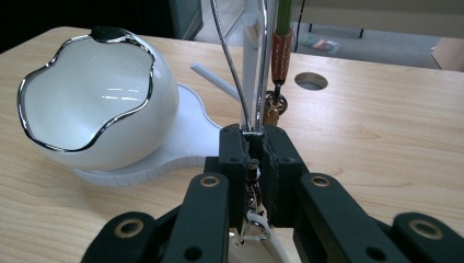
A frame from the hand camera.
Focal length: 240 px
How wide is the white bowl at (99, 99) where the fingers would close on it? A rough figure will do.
The white bowl at (99, 99) measures 12 centimetres across.
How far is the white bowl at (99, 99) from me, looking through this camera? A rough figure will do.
The white bowl at (99, 99) sits 26 centimetres from the camera.
